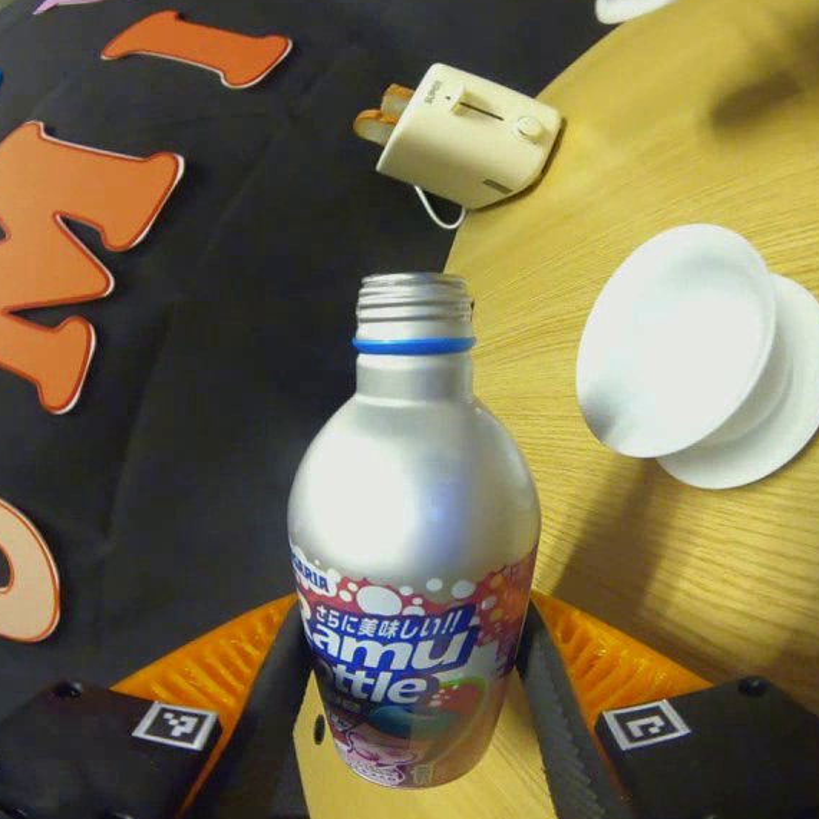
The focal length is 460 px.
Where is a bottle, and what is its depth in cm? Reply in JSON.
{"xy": [412, 499], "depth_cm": 8.8}
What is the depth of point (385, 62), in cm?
45.0
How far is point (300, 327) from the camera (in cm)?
55.1
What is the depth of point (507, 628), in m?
0.099
